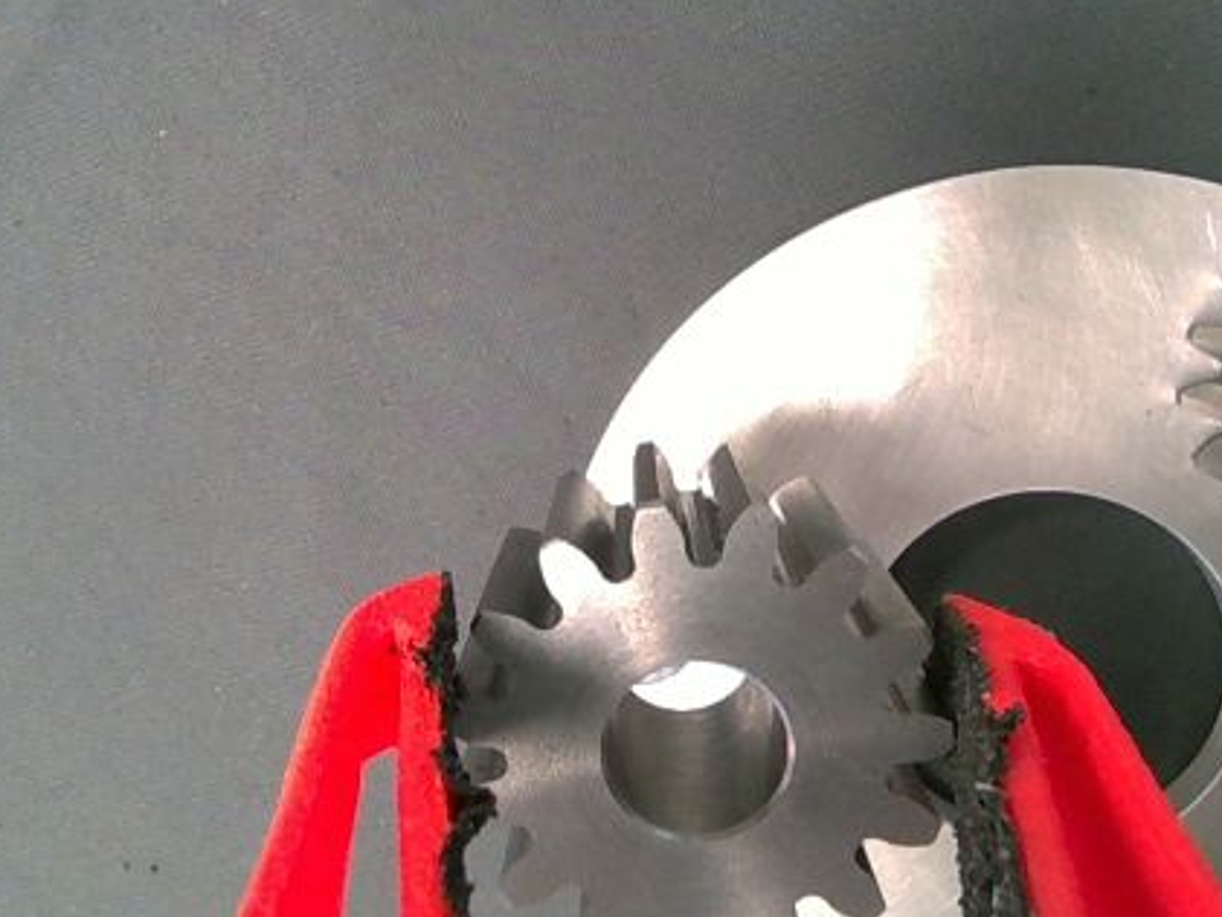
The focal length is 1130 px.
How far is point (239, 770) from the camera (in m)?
0.18
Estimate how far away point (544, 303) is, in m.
0.17
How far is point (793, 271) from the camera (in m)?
0.15
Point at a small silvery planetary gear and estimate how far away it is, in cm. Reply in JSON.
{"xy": [689, 724], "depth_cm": 9.7}
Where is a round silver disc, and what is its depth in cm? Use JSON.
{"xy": [965, 340], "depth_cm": 14.9}
